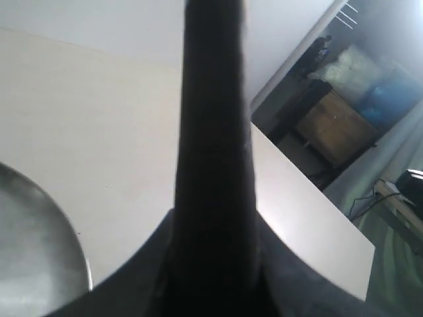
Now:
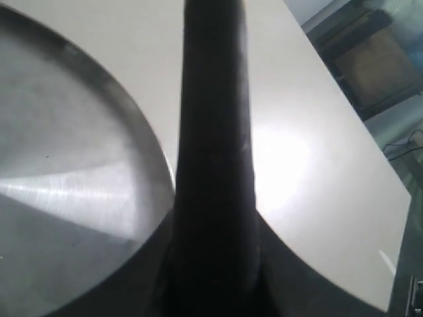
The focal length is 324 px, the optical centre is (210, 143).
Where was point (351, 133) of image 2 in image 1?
[301, 192]
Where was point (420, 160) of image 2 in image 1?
[393, 208]
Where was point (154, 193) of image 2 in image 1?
[70, 279]
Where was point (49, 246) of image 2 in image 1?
out of view
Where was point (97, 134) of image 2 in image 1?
[14, 233]
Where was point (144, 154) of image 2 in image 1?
[61, 244]
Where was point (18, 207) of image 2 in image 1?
out of view
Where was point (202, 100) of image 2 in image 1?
moved
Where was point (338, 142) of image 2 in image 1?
[285, 203]
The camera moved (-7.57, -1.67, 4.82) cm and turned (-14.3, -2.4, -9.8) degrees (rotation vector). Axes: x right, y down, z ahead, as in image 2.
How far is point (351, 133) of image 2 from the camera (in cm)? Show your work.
Match in image 1: (301, 192)
Lens distortion: small
With the camera's turn undone = (301, 192) rotated by (14.3, 2.4, 9.8) degrees = (312, 127)
Disparity in x = 312 - 351 = -39 px
Pixels from centre = 312 - 210 = 102 px
Depth = (focal length · move right - pixels from centre · move ahead) / disparity = (324 · (-7.57) - 102 · 4.82) / (-39) = (-2452.68 - 491.64) / (-39) = -2944.32 / (-39) = 75.5 cm
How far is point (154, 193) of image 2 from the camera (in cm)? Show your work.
Match in image 1: (70, 279)
Lens distortion: small
With the camera's turn undone = (70, 279) rotated by (14.3, 2.4, 9.8) degrees = (81, 168)
Disparity in x = 81 - 154 = -73 px
Pixels from centre = 81 - 210 = -129 px
Depth = (focal length · move right - pixels from centre · move ahead) / disparity = (324 · (-7.57) - (-129) · 4.82) / (-73) = (-2452.68 - (-621.78)) / (-73) = -1830.9 / (-73) = 25.1 cm
